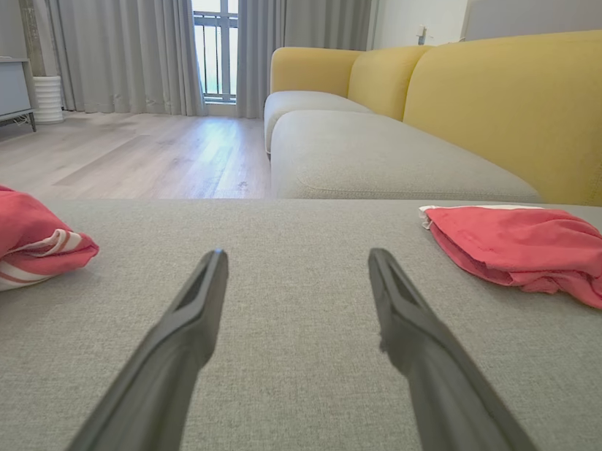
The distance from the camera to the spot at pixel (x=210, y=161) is 83 inches.
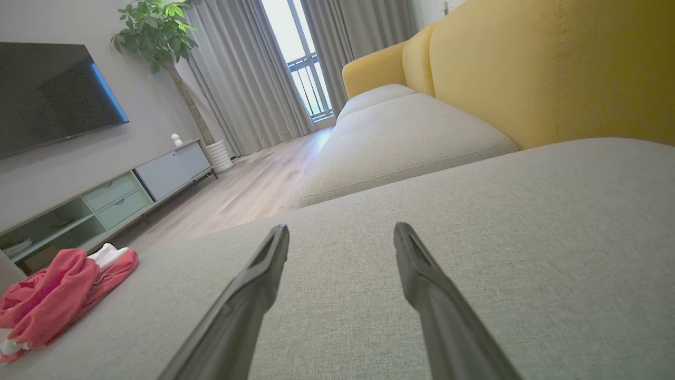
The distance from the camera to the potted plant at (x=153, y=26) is 99 inches.
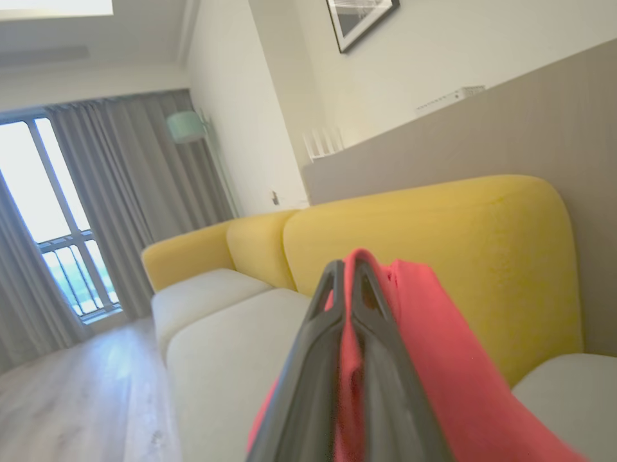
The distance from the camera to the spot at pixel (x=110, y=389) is 72 inches.
